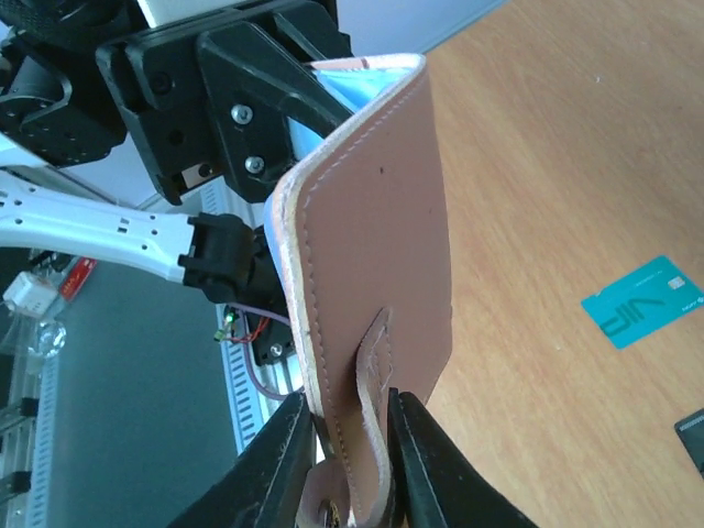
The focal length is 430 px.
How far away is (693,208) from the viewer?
0.398 metres

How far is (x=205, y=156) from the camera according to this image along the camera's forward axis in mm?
175

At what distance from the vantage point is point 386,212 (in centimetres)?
10.3

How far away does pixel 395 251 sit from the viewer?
0.363 feet

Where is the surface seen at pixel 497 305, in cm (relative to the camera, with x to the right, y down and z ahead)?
(15.3, 4.6, 44.4)

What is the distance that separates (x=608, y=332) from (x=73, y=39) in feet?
1.458

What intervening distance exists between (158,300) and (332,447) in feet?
2.140

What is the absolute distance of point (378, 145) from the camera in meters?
0.096

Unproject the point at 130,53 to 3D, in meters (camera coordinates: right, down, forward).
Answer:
(-0.072, -0.069, 0.141)

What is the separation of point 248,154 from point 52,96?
144 millimetres

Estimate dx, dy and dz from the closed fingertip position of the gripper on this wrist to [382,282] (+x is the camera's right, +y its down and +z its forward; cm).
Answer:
(0.7, -2.9, 1.0)

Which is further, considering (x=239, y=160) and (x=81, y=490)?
(x=81, y=490)

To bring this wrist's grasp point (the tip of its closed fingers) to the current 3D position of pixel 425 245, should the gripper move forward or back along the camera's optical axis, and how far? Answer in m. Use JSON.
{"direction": "forward", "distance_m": 0.032}

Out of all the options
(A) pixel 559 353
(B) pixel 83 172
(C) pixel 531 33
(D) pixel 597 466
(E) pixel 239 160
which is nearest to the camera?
(E) pixel 239 160

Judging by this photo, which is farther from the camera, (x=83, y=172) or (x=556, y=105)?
(x=83, y=172)

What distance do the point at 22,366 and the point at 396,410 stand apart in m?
0.904

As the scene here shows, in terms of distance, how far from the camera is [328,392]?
0.284ft

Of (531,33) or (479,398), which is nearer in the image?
(479,398)

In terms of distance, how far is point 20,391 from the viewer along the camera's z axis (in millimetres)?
729

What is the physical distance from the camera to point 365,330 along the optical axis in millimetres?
99

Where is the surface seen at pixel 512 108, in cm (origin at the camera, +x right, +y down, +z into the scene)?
(20.1, -18.8, 52.9)

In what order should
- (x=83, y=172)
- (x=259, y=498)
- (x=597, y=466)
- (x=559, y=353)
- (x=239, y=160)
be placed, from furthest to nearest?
(x=83, y=172), (x=559, y=353), (x=597, y=466), (x=239, y=160), (x=259, y=498)

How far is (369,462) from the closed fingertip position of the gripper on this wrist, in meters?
0.014

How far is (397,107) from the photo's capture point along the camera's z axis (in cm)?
10.1

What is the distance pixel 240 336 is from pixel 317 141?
450 mm

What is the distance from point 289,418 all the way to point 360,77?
0.316 ft

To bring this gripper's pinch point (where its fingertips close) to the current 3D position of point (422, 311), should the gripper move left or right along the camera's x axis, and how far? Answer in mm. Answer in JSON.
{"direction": "right", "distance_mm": 22}
